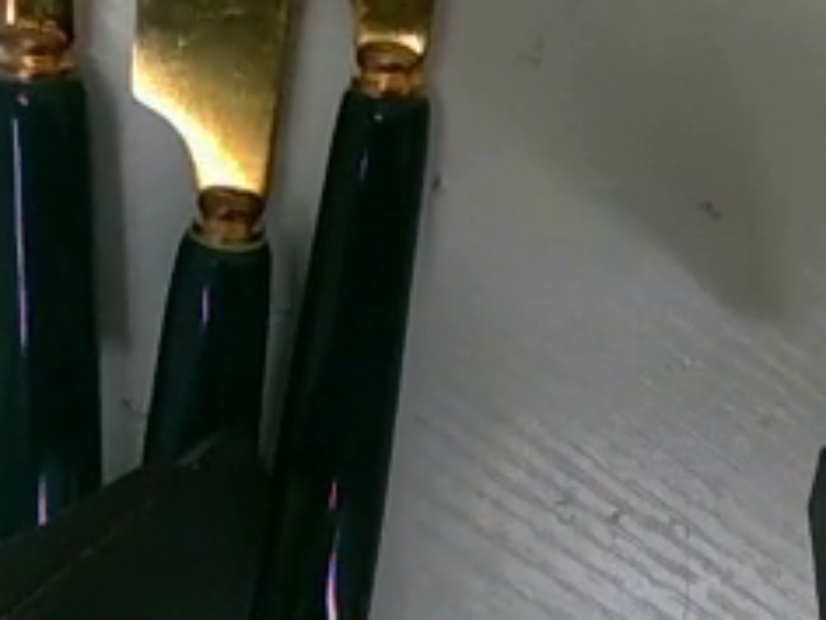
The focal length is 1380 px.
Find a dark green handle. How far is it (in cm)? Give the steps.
Pixel: (337, 439)
Edge pixels: (287, 403), (394, 419)
Size in the image = √((394 - 287)² + (419 - 403)²) = 108 px
Actual size ≈ 1.2 cm
Depth = focal length × actual size / size in the image = 1380 × 1.2 / 108 = 15.3 cm
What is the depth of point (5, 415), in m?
0.15
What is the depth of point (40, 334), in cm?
14.5
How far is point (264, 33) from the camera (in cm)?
14.0
